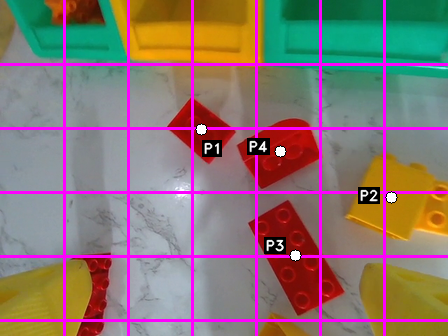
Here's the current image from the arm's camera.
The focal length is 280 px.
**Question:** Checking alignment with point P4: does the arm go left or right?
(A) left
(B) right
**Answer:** B

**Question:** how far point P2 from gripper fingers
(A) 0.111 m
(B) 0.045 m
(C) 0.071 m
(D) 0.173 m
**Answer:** A

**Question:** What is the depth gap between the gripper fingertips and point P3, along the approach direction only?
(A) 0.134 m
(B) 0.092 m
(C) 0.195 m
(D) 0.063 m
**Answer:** D

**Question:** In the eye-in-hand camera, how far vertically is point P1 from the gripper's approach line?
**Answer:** up: 0.013 m

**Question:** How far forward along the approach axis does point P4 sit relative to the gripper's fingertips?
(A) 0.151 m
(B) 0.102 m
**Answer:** B

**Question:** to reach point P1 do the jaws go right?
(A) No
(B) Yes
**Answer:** A

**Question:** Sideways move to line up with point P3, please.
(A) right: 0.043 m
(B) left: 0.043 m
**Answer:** A

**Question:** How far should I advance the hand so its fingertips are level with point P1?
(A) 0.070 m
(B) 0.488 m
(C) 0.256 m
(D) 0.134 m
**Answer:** D

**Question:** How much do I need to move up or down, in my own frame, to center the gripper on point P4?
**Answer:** up: 0.007 m

